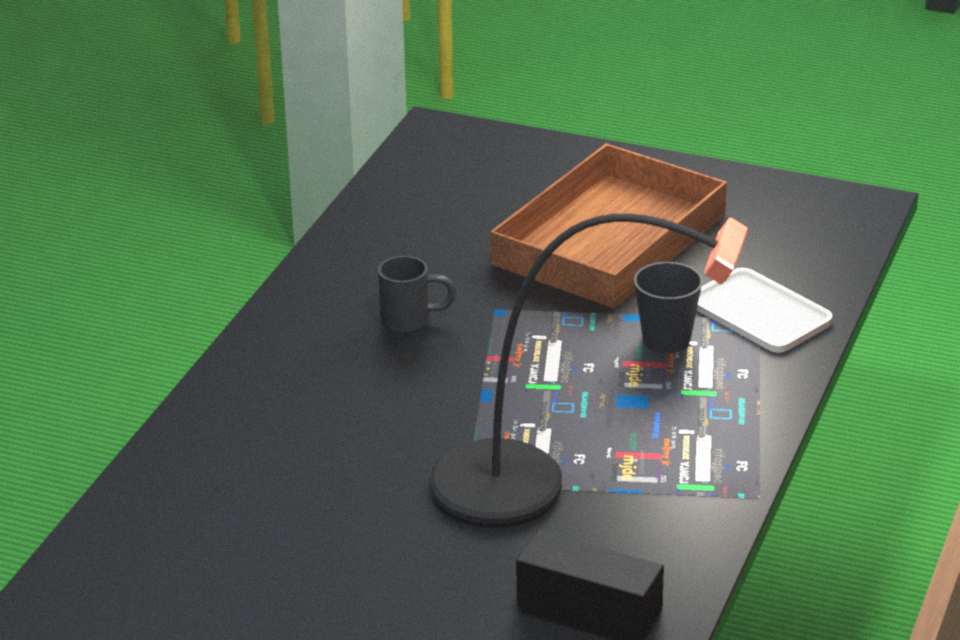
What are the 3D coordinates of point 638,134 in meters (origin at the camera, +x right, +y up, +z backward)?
(0.321, 0.375, -4.958)

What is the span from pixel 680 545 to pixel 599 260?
63.1 centimetres

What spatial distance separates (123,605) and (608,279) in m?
0.844

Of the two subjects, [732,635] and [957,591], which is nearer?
[957,591]

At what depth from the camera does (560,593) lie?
9.002 ft

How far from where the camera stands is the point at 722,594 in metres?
2.794

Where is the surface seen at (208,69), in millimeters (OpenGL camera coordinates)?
(-579, 534, -5225)

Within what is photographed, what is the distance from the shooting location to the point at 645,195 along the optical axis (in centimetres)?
353.8

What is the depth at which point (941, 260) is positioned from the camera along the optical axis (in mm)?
4540

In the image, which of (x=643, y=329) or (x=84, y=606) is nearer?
(x=84, y=606)

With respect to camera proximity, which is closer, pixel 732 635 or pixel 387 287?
pixel 387 287

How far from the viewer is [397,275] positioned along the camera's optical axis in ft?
10.759

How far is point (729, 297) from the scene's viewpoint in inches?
130.26

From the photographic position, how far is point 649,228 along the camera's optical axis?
3.462m

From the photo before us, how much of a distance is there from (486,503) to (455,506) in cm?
3.7

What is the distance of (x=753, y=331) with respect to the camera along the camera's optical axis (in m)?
3.239

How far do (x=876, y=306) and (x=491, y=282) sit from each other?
4.160 ft
